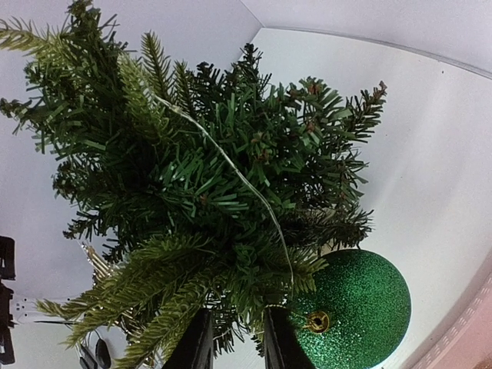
Can you tell how far the green glitter bauble is from the camera? Measure in centimetres.
10.9
Which side would I find the green glitter bauble on relative to my fingers, left or right?
right
